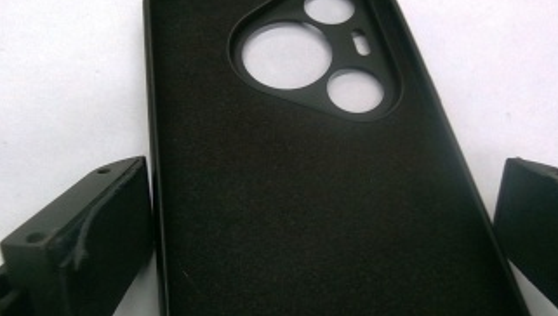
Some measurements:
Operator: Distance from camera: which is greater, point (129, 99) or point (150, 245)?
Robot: point (129, 99)
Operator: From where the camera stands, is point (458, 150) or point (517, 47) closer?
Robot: point (458, 150)
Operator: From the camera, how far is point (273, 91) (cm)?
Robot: 11.7 centimeters
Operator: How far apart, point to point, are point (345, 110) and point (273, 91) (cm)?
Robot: 2.3 centimeters
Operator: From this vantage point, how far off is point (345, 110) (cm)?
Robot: 11.5 centimeters
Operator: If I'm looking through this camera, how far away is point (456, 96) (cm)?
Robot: 11.8 centimeters
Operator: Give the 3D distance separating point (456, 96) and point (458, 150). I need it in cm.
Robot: 2.1 centimeters
